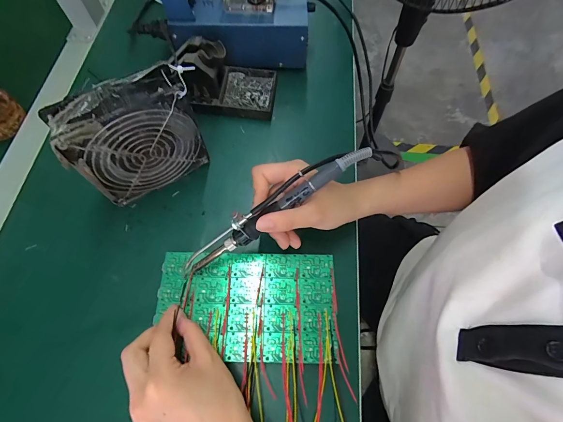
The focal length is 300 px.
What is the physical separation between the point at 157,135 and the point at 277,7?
9.70 inches

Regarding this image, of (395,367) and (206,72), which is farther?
(206,72)

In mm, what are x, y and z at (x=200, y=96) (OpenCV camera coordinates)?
(-104, -147, 390)

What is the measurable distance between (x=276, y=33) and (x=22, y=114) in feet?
1.17

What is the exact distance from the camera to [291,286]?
30.6cm

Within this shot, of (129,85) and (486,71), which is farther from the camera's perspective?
(486,71)

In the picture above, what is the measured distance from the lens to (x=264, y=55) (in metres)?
0.42

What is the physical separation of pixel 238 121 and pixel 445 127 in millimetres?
1290

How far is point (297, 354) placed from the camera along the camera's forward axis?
0.28 metres

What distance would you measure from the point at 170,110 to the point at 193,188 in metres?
0.10

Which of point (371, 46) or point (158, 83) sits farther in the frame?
point (371, 46)

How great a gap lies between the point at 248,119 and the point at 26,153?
0.29m

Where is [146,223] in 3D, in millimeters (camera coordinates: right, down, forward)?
(-154, 14, 345)

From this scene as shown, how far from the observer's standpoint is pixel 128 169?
12.26 inches

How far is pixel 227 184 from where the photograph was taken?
370 mm

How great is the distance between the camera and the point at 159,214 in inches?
13.73

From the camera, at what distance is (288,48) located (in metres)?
0.41

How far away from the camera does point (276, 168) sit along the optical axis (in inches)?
11.02

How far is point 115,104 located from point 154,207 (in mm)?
126

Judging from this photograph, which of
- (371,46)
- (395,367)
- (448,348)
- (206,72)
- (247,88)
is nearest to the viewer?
(448,348)

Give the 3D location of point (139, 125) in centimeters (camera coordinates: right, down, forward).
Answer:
(-12.9, -7.8, 27.6)

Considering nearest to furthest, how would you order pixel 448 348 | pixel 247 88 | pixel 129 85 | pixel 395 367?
pixel 448 348 < pixel 129 85 < pixel 395 367 < pixel 247 88

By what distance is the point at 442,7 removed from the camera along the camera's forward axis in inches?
21.80
